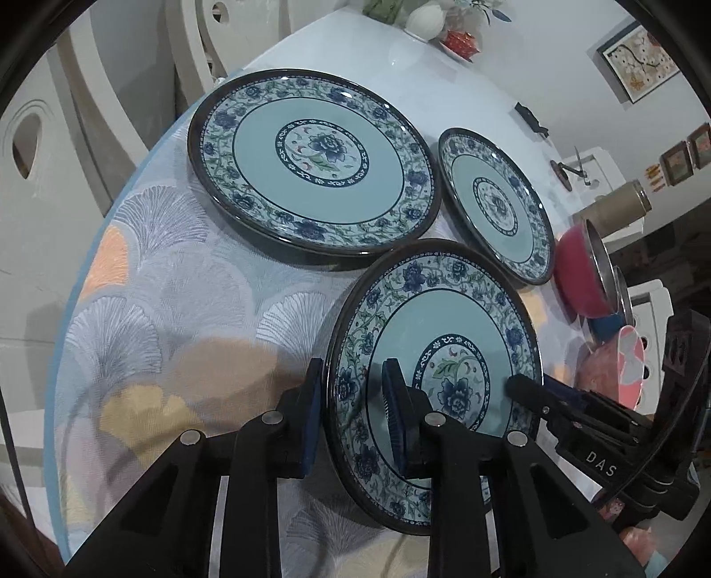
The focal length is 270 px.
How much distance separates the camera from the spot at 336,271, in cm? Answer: 14.4 cm
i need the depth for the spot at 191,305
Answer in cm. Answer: 10.9 cm
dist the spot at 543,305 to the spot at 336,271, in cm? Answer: 21.8 cm
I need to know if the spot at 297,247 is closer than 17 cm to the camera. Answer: yes
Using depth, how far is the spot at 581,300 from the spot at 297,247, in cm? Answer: 29.0 cm
